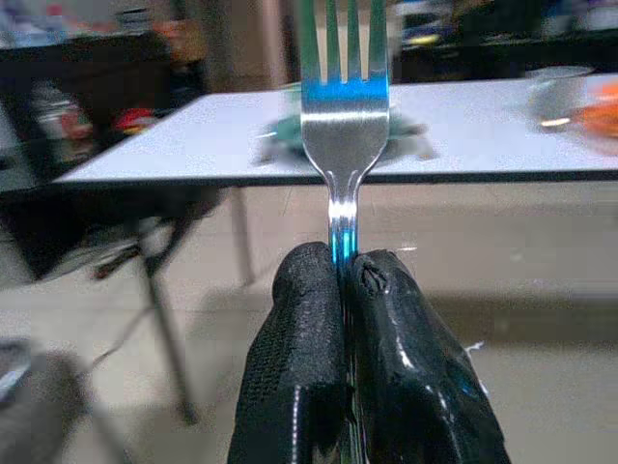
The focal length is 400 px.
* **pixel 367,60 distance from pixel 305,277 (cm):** 7
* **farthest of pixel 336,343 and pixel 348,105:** pixel 348,105
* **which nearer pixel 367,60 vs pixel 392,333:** pixel 392,333
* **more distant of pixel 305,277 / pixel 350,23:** pixel 350,23
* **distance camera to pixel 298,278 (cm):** 8
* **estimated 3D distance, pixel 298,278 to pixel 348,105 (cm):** 6
